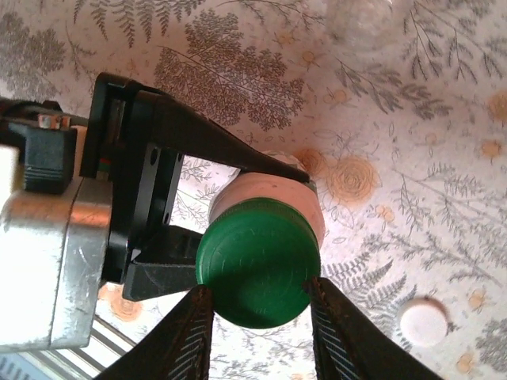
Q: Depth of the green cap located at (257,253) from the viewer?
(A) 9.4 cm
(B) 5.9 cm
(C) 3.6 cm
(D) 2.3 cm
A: (A) 9.4 cm
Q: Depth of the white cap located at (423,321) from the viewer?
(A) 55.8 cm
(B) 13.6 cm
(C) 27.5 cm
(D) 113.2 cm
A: (C) 27.5 cm
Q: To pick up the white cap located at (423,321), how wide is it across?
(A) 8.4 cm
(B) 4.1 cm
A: (B) 4.1 cm
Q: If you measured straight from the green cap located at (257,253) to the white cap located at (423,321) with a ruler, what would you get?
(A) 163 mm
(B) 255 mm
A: (B) 255 mm
